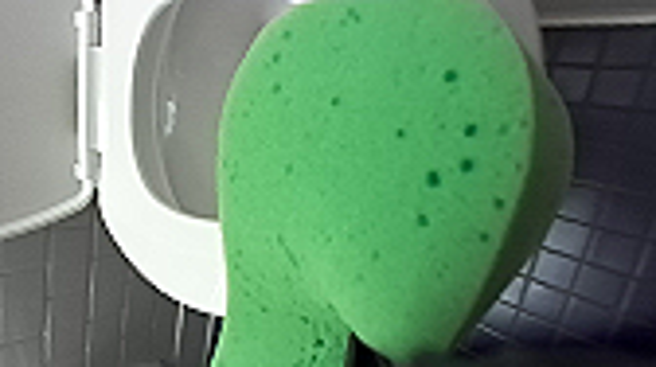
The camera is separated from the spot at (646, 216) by 0.431 meters.
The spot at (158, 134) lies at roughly 0.435 meters from the camera.
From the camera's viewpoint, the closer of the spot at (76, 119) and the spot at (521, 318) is the spot at (76, 119).
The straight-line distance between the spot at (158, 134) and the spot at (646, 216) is 0.632 meters.
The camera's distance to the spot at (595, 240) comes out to 0.462 meters.
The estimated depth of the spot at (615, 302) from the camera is 0.453 meters.
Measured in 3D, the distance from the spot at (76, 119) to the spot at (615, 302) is 0.751 meters.
